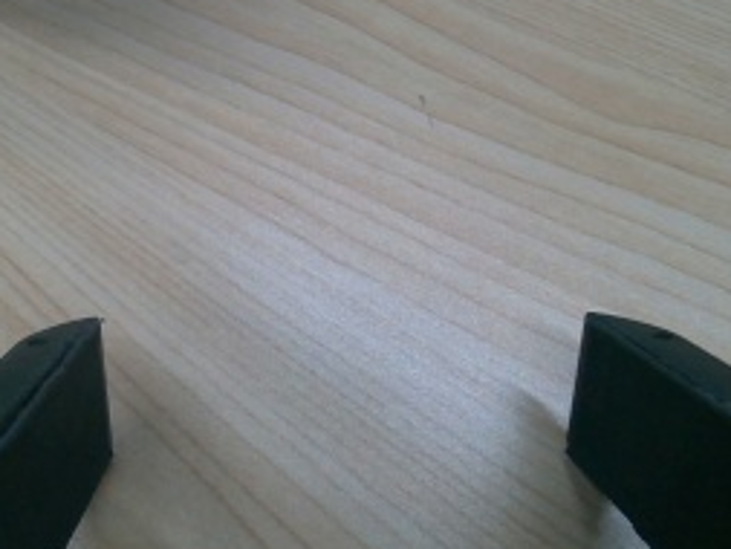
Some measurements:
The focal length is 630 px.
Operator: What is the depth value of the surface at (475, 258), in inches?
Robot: 5.0 in
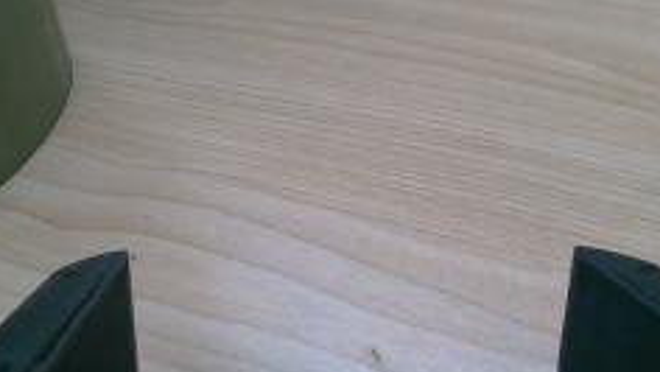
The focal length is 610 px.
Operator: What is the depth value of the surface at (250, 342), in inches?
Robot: 5.5 in
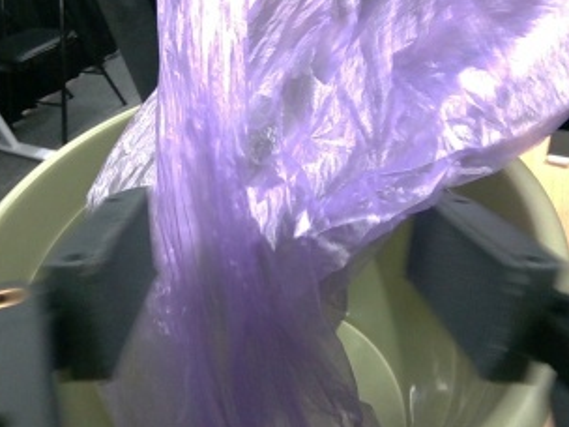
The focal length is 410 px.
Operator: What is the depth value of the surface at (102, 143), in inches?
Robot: 8.2 in
